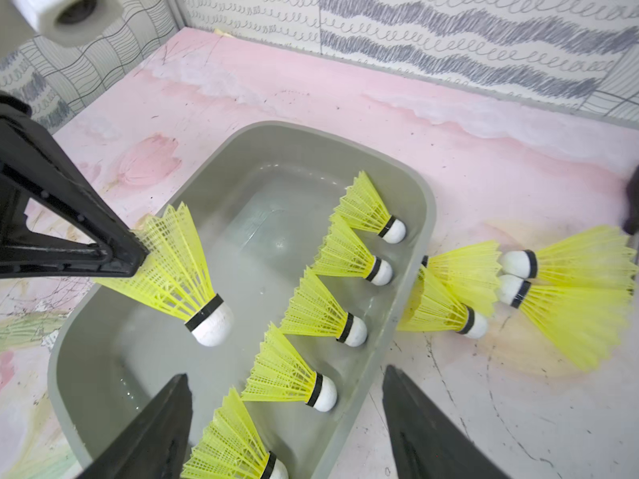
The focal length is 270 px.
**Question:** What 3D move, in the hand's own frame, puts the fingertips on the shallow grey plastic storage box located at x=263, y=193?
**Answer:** Go 3.2 centimetres left, 2.9 centimetres down and 28.6 centimetres forward.

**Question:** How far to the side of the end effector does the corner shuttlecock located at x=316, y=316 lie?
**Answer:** Estimate: 2.7 centimetres right.

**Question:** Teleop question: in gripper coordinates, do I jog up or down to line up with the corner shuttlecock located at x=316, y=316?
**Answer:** For pointing at the corner shuttlecock located at x=316, y=316, the required vertical shift in gripper coordinates is down.

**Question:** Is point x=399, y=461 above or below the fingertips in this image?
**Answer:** Point x=399, y=461 appears below the fingertips in the image.

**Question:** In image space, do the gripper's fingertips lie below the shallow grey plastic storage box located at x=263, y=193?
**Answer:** Yes.

